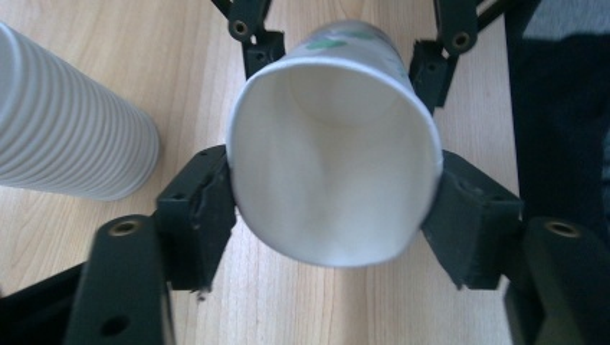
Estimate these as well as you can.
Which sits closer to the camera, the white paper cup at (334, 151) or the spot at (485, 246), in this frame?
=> the spot at (485, 246)
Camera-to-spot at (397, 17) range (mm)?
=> around 222 millimetres
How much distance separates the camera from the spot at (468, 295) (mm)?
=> around 177 millimetres
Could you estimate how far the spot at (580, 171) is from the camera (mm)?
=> around 205 millimetres
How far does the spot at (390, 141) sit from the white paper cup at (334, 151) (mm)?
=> around 23 millimetres
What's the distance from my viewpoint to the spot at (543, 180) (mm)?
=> around 204 millimetres
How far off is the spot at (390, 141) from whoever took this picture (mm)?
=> around 110 millimetres
